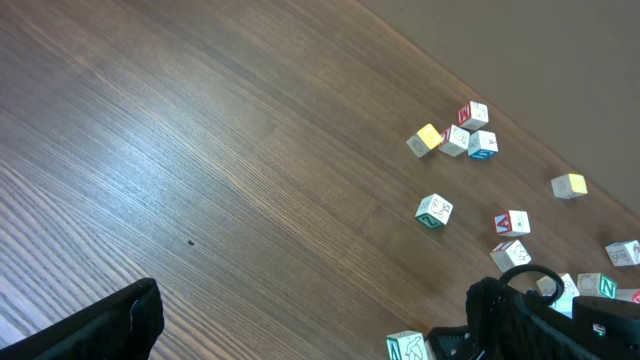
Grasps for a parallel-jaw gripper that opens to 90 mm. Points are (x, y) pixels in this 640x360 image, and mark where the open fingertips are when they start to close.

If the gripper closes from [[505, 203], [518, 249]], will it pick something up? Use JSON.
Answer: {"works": true}

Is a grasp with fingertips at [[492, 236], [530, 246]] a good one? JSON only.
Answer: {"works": false, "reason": "blocked"}

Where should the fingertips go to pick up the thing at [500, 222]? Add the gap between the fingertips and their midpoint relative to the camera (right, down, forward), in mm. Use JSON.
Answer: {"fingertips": [[483, 207], [525, 247]], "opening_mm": 80, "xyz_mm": [259, 65, 452]}

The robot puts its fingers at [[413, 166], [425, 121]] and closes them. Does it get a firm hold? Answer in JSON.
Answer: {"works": true}

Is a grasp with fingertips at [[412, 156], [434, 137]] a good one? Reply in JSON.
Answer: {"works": true}

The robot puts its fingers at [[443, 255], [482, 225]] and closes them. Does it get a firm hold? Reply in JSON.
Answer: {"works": false, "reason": "misses"}

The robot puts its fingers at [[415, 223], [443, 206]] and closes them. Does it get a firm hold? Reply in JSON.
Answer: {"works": true}

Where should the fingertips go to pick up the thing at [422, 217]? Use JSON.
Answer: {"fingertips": [[420, 238], [438, 191]]}

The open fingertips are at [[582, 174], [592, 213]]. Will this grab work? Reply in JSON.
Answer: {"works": false, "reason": "misses"}

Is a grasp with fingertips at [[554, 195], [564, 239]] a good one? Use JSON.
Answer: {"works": false, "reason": "misses"}

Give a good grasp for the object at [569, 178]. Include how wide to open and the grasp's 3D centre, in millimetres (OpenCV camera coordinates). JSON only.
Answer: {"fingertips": [[551, 167], [576, 208]], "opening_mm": 72, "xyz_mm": [389, 11, 512]}

